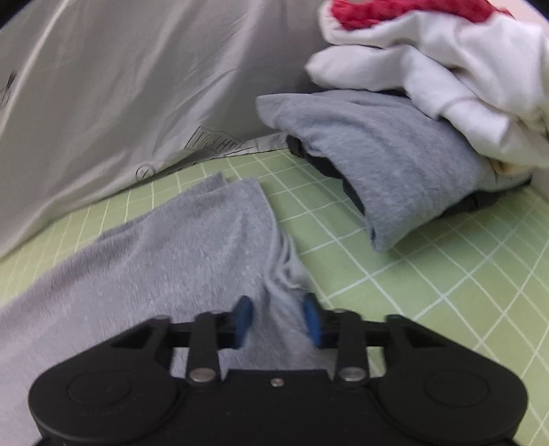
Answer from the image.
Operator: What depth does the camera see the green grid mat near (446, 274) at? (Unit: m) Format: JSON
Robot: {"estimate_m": 0.169}
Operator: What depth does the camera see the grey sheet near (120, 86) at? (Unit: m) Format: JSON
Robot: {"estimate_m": 0.232}
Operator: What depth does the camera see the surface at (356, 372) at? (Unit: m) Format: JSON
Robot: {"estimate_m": 0.054}
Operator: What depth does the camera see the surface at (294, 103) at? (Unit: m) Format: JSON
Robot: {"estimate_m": 0.203}
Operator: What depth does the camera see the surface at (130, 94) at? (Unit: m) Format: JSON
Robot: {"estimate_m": 0.245}
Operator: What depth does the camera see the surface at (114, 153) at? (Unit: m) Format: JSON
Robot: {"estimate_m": 0.286}
